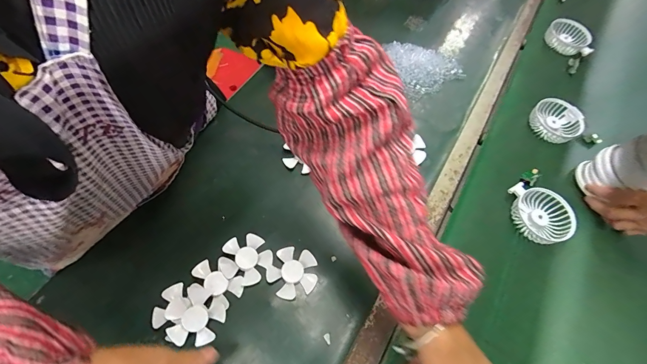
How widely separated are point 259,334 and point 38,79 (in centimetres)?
36.7

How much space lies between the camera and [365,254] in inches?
11.89

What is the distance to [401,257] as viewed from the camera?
0.286 m

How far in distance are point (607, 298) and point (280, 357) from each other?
0.443m

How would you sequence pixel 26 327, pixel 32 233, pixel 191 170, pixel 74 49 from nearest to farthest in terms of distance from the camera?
pixel 74 49, pixel 26 327, pixel 32 233, pixel 191 170

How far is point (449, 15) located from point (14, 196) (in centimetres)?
88.9

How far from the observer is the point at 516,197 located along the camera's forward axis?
51.7 centimetres

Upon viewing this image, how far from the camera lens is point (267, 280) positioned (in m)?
0.447

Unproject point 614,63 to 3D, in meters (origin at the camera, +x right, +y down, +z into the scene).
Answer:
(1.051, -0.427, 1.150)

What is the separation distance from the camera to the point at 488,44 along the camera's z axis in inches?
27.18

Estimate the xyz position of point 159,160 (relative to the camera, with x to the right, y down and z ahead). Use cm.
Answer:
(-17.0, -2.3, 33.1)

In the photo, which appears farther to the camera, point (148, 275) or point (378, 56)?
point (148, 275)

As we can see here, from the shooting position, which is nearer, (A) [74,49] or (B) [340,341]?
(A) [74,49]

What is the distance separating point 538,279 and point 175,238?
53.5 centimetres

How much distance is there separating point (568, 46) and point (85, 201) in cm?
90.3

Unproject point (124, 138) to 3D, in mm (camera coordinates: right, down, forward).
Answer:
(-172, -37, 276)

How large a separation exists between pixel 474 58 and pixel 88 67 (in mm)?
697

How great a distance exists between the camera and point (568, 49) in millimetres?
687

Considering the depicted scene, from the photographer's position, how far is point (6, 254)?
30.6cm

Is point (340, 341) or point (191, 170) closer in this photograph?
point (340, 341)

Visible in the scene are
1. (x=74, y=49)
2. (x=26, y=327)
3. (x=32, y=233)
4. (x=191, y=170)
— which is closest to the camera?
(x=74, y=49)

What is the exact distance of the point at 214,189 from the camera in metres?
0.510

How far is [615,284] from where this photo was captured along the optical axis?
43.1 centimetres
